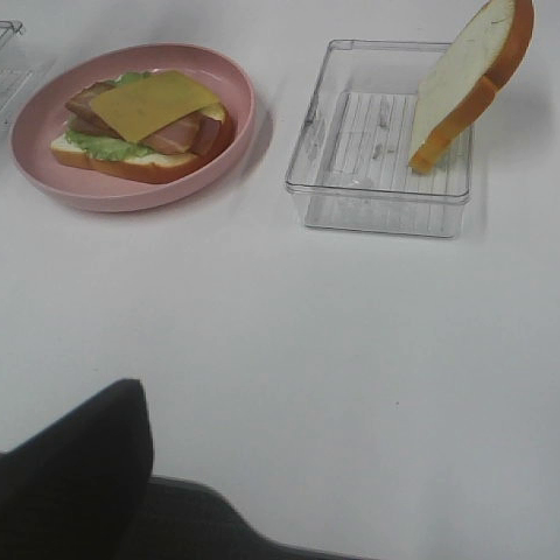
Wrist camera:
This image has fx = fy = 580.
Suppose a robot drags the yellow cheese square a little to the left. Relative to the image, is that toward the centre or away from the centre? away from the centre
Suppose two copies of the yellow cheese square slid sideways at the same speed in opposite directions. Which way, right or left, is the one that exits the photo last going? right
